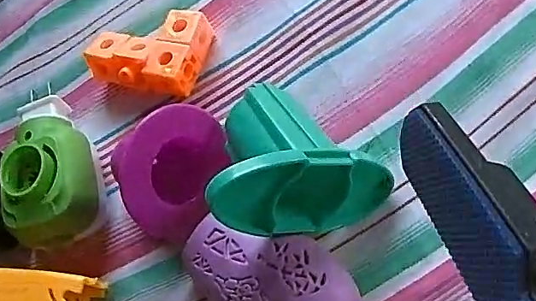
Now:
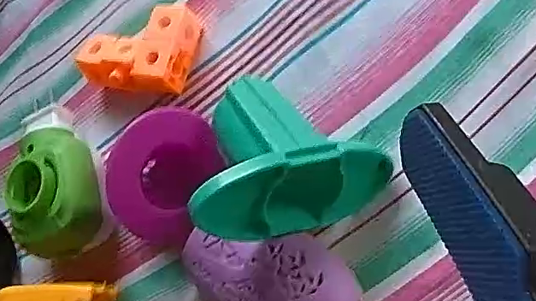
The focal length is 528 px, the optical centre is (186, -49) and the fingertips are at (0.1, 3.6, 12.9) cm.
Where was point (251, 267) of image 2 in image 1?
[255, 264]
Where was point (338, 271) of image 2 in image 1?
[338, 273]
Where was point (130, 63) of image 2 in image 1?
[142, 61]
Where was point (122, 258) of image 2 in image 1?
[113, 253]
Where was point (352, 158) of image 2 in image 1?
[359, 168]
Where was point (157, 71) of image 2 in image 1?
[169, 72]
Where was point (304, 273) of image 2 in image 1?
[308, 272]
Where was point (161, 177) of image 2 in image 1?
[164, 172]
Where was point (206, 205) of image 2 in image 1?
[224, 192]
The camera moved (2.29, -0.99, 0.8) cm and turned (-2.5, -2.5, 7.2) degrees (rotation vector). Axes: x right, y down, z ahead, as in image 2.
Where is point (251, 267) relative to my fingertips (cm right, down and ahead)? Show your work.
In image 1: (255, 264)
Lens distortion: too large to triangulate
Depth ≈ 16.0 cm
Right of the camera ≈ 2.3 cm
Down from the camera ≈ 11.1 cm
Offset = (right, down, depth) − fingertips = (2.3, 11.1, 16.0) − (0.1, 3.6, 12.9) = (2.2, 7.5, 3.1) cm
Between the fingers? no
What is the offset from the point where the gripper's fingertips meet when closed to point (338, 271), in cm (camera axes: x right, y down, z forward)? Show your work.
In image 1: (338, 273)
Lens distortion: too large to triangulate
Depth ≈ 14.9 cm
Right of the camera ≈ 5.1 cm
Down from the camera ≈ 10.8 cm
Offset = (right, down, depth) − fingertips = (5.1, 10.8, 14.9) − (0.1, 3.6, 12.9) = (5.0, 7.2, 2.0) cm
Between the fingers? no
